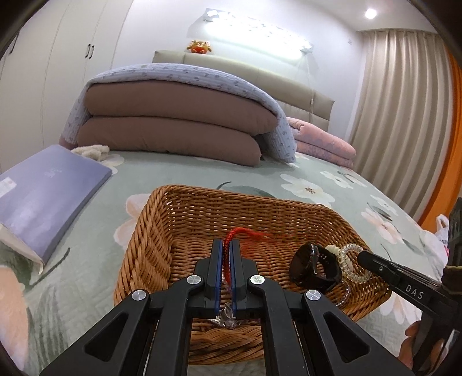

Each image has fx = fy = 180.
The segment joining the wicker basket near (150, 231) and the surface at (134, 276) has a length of 2 inches.
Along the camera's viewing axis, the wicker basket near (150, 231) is 6 inches out.
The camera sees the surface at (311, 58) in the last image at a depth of 54 inches.
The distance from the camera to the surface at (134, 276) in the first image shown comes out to 4 inches.
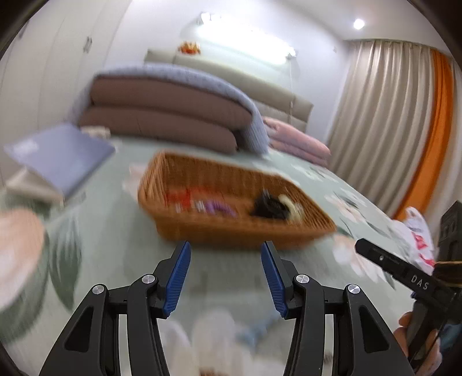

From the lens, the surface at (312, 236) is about 9 inches away.
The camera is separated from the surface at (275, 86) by 62 inches.
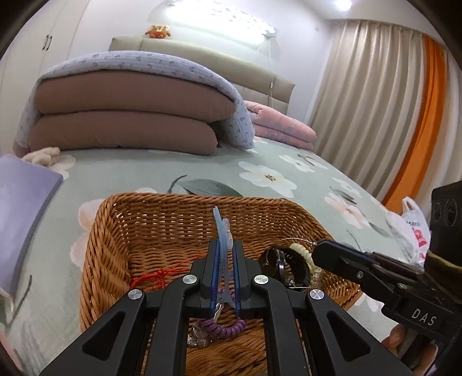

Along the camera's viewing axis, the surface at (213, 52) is 46 inches out.
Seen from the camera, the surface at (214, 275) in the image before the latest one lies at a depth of 7 inches.
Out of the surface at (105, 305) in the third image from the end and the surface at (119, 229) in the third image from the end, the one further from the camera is the surface at (119, 229) in the third image from the end.
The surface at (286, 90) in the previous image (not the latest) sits 64 inches from the camera.
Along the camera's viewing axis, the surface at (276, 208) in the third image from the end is 10 inches out.
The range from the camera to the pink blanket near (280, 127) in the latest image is 46 inches.
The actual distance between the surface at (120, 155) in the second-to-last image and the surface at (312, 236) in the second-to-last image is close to 18 inches.
